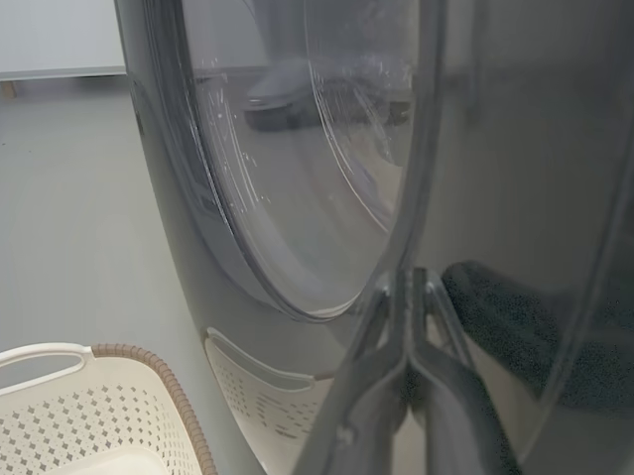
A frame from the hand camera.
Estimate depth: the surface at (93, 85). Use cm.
128.5cm

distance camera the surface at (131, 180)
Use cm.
95.6cm

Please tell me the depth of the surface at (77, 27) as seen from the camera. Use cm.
114.7cm

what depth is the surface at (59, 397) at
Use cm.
48.2cm

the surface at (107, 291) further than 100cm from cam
no

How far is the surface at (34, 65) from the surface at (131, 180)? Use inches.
17.5in

